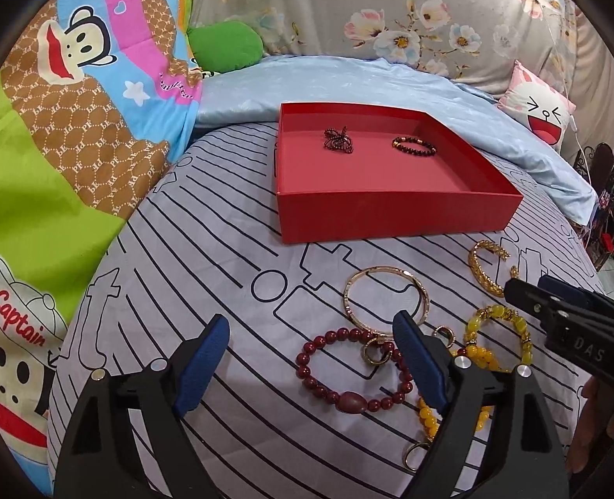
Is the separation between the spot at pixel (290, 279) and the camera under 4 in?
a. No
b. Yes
a.
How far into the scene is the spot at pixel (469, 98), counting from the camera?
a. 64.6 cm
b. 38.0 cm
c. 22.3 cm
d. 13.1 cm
a.
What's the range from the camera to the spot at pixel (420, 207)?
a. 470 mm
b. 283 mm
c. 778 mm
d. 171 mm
d.
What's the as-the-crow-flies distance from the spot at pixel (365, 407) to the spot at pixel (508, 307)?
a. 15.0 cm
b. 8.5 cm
a.
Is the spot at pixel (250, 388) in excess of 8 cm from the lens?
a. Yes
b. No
a.
